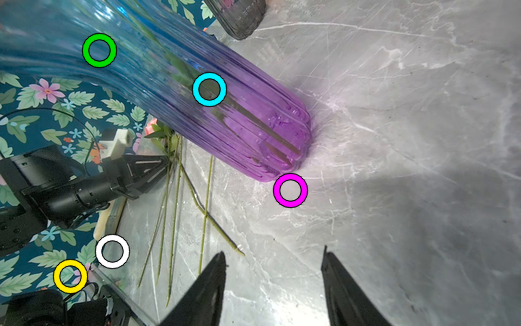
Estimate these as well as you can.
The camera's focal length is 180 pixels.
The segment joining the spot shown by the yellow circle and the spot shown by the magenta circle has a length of 807 mm.
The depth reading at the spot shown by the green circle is 123 mm.
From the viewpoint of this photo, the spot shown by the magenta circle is 215 mm away.
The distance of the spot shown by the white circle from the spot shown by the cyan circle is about 642 mm.
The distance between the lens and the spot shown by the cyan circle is 140 mm.
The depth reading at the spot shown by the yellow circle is 571 mm.
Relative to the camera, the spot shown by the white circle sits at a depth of 527 mm.
